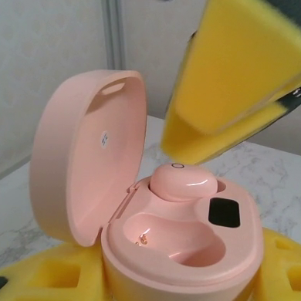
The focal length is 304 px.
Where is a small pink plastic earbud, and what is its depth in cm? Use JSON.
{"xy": [181, 181], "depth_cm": 9.2}
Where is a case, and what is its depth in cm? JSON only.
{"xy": [189, 275], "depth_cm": 6.0}
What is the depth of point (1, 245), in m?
0.427
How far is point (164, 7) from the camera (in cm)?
69.7
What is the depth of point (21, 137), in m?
0.614
